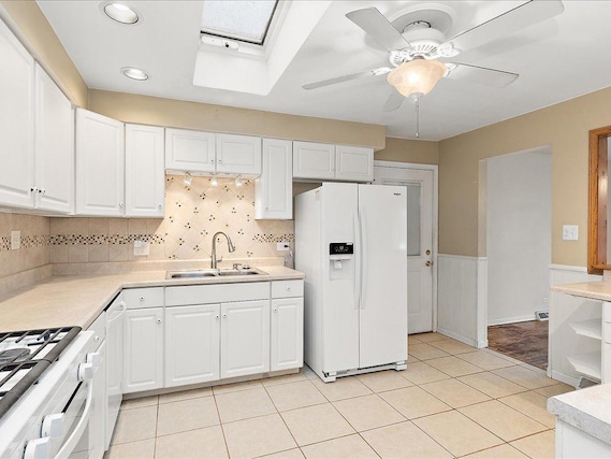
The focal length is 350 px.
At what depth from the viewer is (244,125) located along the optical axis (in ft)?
10.5

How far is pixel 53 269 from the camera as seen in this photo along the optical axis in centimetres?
286

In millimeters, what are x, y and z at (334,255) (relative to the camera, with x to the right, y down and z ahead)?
(250, 224, 3022)

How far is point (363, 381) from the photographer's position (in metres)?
3.03

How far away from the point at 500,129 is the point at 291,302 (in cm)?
279

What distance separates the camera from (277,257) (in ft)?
12.1

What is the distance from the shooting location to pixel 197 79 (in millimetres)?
2667

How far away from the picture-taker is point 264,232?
3.63 m

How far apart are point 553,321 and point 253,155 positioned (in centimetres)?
307

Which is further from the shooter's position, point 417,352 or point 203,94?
point 417,352

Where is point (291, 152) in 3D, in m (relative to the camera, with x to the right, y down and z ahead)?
(-0.14, -0.76, 3.41)

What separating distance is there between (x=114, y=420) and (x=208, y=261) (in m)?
1.51

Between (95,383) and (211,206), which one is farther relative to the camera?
(211,206)

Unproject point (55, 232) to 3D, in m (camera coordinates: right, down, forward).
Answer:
(-2.12, 0.03, 2.90)

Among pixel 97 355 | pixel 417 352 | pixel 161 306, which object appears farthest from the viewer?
pixel 417 352

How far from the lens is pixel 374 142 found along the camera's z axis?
3.70m

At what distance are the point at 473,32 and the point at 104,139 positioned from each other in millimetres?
2557

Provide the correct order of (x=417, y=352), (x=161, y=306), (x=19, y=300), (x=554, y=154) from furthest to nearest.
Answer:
(x=417, y=352) → (x=554, y=154) → (x=161, y=306) → (x=19, y=300)

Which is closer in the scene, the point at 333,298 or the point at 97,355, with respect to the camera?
the point at 97,355

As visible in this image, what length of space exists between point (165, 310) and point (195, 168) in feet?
4.06

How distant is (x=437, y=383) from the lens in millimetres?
2985

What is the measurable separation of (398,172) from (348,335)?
2166 mm

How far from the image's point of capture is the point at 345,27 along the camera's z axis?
190cm
